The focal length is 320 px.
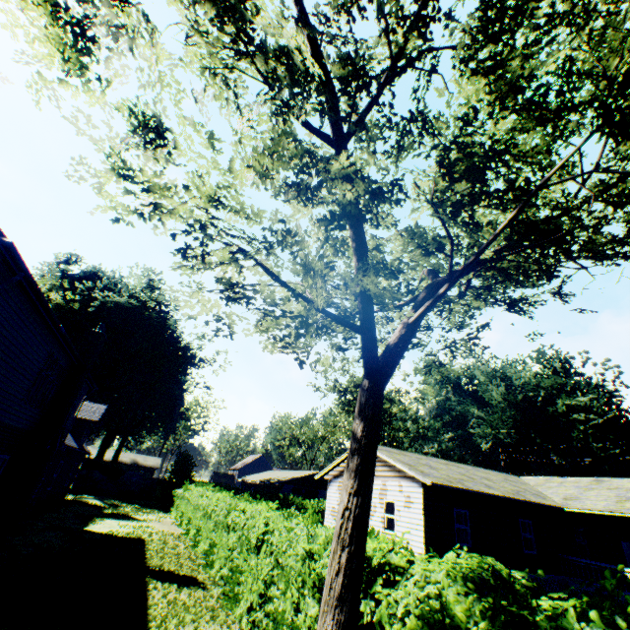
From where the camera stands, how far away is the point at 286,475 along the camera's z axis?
1768 inches

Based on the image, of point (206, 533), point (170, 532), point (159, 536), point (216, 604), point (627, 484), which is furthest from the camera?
point (627, 484)

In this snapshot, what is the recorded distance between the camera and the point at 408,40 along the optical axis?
4.94 metres

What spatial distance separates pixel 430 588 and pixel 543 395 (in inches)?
2843

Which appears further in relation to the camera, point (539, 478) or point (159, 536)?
point (539, 478)

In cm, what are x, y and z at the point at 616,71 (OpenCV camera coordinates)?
(462, -373, 482)

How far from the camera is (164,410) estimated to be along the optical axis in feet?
196

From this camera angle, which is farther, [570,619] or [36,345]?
[36,345]

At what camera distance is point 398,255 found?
991 centimetres

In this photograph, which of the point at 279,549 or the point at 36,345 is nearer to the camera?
the point at 279,549

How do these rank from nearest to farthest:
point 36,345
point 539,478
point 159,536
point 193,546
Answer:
point 36,345 → point 193,546 → point 159,536 → point 539,478

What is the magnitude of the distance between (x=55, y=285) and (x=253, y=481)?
138 ft

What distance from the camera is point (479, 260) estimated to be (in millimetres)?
7426

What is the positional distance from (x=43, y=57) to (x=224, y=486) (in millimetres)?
36586

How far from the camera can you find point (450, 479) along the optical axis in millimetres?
16688

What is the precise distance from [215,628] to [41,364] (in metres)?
10.8

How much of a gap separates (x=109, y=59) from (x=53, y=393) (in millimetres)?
15443

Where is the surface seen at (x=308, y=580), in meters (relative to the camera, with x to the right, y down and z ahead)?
(-0.11, 4.76, 5.65)

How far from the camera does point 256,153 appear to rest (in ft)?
10.9

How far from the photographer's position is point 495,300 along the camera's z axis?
33.0 feet

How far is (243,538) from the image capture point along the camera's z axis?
929 cm

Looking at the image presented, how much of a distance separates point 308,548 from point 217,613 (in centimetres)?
405

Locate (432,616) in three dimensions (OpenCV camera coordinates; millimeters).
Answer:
(1295, 3321, 3467)
